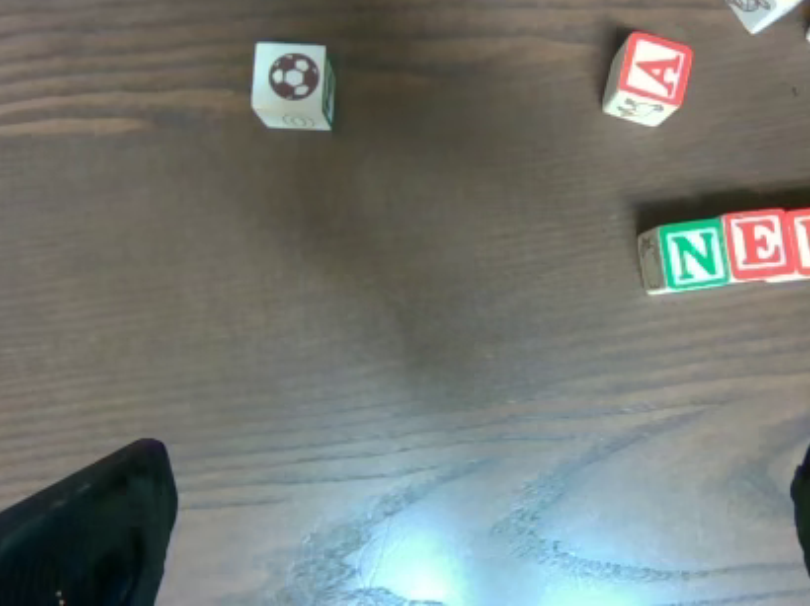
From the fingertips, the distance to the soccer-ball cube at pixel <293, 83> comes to 0.224 metres.
